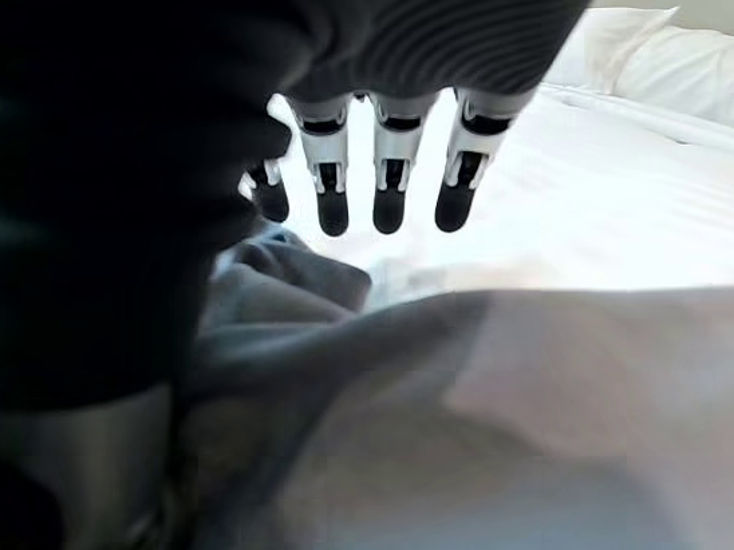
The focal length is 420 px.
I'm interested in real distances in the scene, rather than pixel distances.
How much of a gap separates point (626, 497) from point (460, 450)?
5.2 cm

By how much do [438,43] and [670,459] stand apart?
0.163m

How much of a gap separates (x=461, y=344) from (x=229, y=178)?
4.05 inches

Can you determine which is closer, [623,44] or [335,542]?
[335,542]

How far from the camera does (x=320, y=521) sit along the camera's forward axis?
0.102 m

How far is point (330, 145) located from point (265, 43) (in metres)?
0.088

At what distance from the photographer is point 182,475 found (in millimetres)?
97

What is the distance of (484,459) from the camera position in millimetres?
120

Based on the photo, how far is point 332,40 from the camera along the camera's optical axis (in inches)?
2.79

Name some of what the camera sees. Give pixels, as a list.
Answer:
- grey cloth [478,410]

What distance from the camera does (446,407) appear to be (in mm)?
130

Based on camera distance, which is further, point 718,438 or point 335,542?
point 718,438

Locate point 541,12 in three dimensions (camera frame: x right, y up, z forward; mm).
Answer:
(32, 48, 81)

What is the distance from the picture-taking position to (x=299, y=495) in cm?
10.3

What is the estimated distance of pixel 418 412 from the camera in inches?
4.96

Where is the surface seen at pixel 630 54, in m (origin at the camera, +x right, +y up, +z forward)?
(0.597, 0.502, 1.000)

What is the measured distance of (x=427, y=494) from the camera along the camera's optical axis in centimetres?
11.0

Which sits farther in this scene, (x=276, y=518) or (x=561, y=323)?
(x=561, y=323)
